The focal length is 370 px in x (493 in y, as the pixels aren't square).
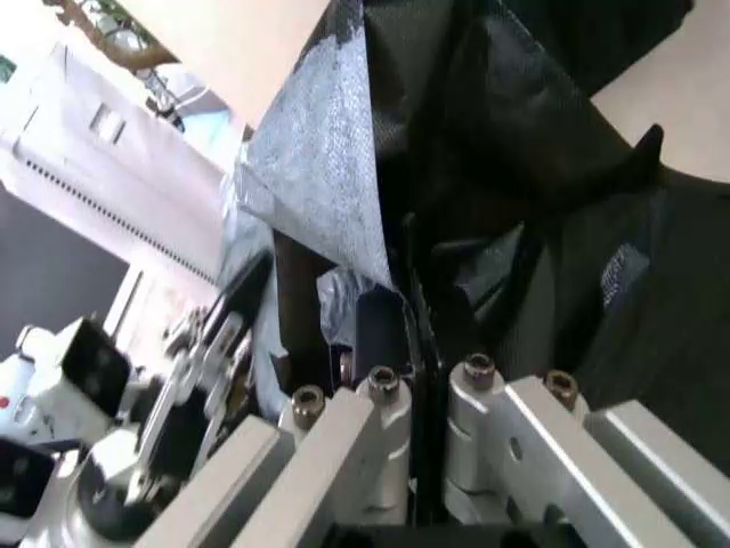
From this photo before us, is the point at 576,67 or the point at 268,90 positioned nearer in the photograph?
the point at 576,67

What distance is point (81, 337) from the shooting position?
0.222 metres

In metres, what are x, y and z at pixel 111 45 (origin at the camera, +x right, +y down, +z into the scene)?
(-0.688, -0.479, 1.008)

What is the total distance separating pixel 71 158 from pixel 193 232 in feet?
1.232

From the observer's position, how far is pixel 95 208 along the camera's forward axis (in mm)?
1126

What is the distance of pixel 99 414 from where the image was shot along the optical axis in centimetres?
22.7

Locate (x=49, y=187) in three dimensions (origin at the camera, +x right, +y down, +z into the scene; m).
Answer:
(-0.903, -0.194, 1.062)

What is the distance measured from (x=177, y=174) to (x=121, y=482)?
118.8 centimetres

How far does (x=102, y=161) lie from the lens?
1.124 metres

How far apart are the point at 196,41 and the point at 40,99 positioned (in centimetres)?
71.9

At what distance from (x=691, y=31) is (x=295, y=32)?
47.8cm

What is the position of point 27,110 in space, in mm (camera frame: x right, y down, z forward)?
(-913, -343, 1004)

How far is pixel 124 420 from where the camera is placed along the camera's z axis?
0.238 m

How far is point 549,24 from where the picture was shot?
0.353 meters

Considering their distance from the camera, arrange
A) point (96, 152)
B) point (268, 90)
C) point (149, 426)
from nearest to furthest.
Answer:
point (149, 426), point (268, 90), point (96, 152)

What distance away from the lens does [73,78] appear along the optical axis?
1.067 meters

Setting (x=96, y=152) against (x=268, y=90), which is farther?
(x=96, y=152)

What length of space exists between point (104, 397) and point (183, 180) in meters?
1.183

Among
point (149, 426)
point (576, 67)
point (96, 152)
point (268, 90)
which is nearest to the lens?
point (149, 426)

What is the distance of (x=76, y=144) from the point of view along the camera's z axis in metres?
1.083

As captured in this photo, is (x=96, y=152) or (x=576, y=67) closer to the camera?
(x=576, y=67)

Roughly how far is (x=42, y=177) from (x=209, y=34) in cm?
78.3

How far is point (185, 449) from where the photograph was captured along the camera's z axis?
235 mm
